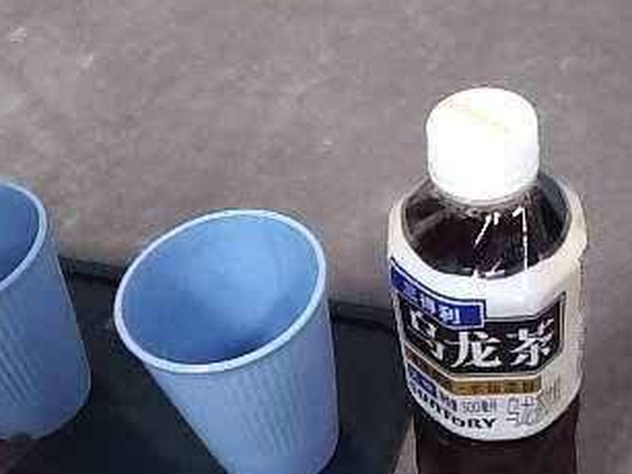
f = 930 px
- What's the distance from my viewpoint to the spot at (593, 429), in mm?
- 414 millimetres.
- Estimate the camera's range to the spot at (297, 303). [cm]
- 39.2 centimetres.
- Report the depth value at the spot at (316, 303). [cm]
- 34.4 centimetres.
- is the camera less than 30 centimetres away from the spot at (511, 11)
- No.
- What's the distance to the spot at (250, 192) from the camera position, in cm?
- 55.9 centimetres.
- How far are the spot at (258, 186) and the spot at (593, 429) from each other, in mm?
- 248 millimetres.
